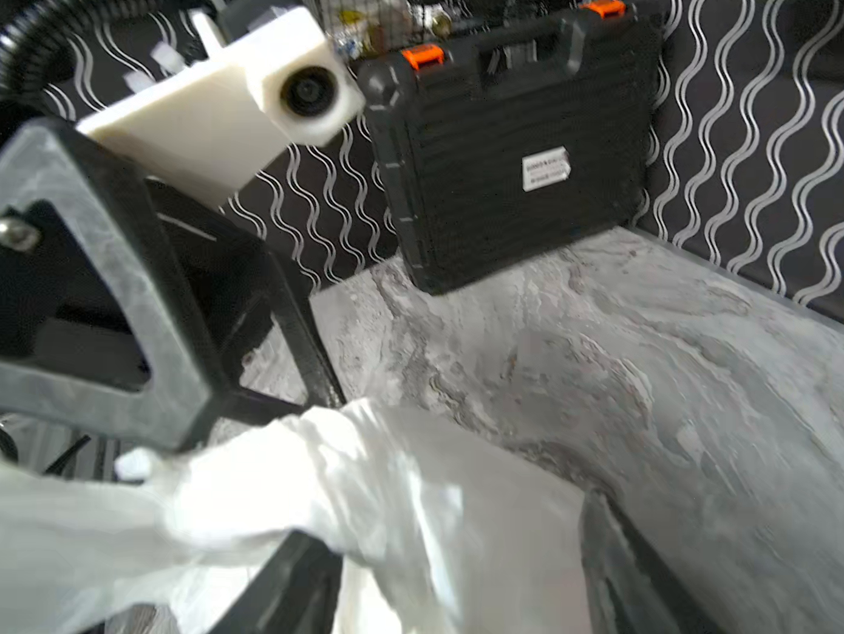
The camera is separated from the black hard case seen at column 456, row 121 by 45.0 centimetres.
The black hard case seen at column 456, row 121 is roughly 36.0 centimetres across.
